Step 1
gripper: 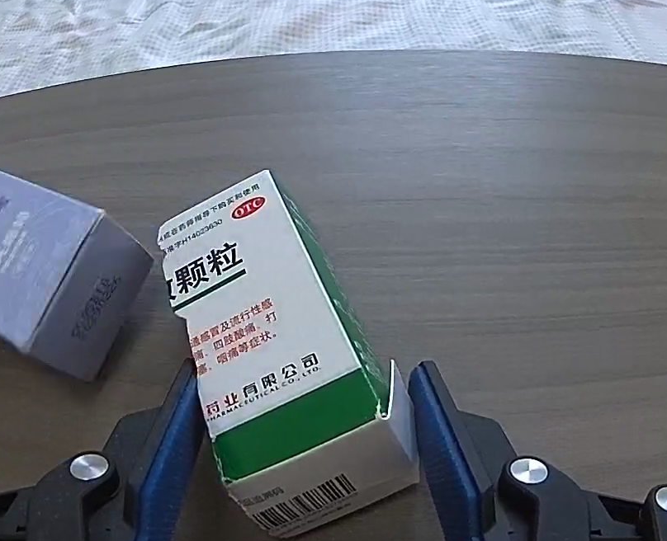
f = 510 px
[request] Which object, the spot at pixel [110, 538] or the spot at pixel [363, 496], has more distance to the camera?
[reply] The spot at pixel [363, 496]
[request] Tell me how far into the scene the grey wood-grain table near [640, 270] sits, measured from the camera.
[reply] 0.144 metres
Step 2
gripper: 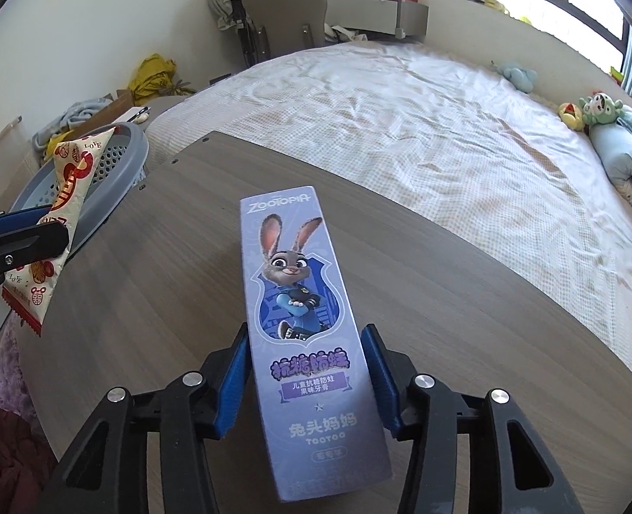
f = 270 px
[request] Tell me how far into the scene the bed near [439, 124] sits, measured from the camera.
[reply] 0.448 metres
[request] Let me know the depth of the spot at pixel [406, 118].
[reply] 0.455 metres
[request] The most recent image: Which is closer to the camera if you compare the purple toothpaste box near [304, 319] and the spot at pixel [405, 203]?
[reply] The purple toothpaste box near [304, 319]
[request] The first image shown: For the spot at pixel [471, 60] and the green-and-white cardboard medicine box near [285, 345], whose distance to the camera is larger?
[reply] The spot at pixel [471, 60]
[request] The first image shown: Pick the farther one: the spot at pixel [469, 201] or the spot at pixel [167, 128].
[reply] The spot at pixel [167, 128]
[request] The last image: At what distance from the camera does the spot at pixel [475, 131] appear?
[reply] 0.449 metres
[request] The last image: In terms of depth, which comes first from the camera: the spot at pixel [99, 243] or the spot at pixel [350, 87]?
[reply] The spot at pixel [99, 243]
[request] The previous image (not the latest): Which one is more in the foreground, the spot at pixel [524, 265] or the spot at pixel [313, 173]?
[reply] The spot at pixel [524, 265]
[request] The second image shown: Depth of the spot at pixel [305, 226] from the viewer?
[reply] 0.130 metres
